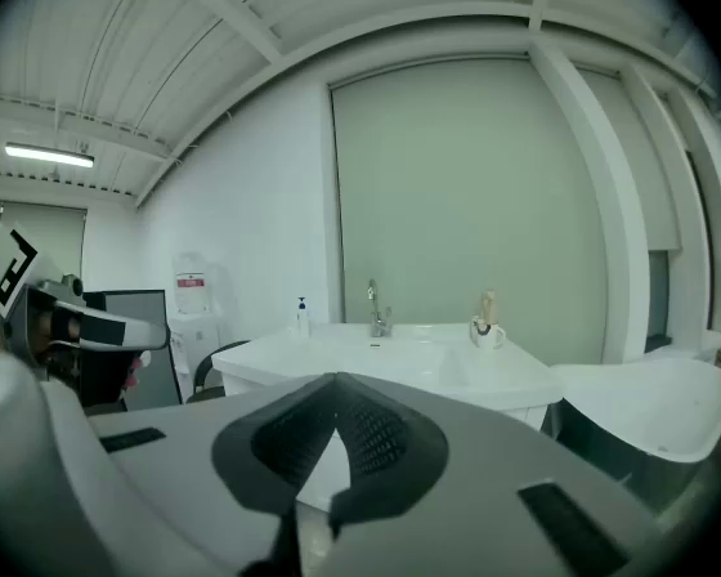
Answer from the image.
I want to know how far the cup is from the camera. No need to be exact.

61 cm

